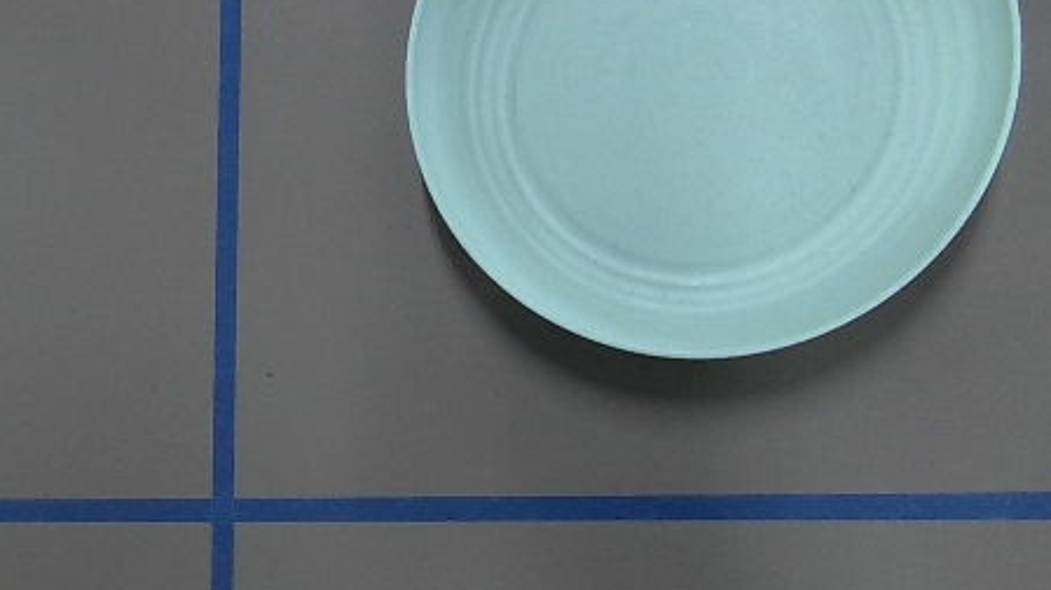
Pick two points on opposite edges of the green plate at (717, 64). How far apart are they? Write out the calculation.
Real size: about 23.2 cm
Edge pixels: (406, 70), (1019, 70)
Size in pixels = 1019 - 406 = 613 px
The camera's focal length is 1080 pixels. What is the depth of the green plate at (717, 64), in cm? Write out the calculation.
Distance = focal length * real size / size in pixels = 1080 * 23.2 / 613 = 40.9 cm
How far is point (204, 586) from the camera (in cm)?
46.7
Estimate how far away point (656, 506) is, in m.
0.432
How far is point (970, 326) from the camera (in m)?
0.415
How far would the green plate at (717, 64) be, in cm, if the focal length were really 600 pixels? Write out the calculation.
Distance = focal length * real size / size in pixels = 600 * 23.2 / 613 = 22.7 cm
